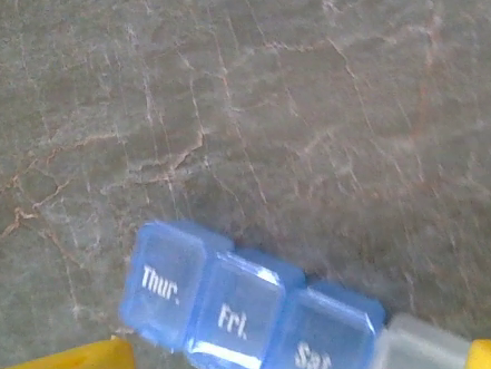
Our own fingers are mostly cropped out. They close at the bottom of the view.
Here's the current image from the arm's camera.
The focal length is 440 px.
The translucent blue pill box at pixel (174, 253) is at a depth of 0.144 metres.
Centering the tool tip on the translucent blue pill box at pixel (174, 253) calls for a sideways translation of 0.041 metres to the left.
